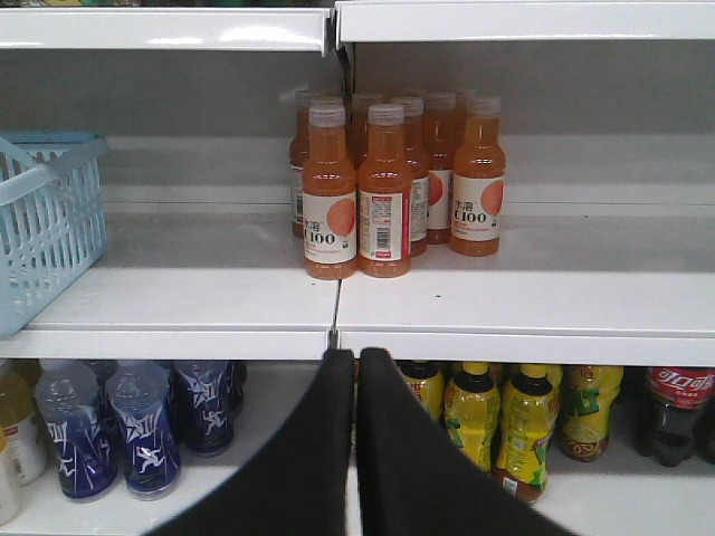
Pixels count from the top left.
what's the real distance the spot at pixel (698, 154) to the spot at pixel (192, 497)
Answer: 34.2 inches
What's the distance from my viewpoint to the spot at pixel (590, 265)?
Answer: 27.3 inches
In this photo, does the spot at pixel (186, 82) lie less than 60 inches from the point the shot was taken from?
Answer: yes
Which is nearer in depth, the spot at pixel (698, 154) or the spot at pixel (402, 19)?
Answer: the spot at pixel (402, 19)
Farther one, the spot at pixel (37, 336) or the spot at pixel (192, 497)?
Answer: the spot at pixel (192, 497)
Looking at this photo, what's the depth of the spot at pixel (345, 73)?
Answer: 30.8 inches
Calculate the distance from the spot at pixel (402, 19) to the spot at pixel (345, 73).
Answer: 14.1 inches
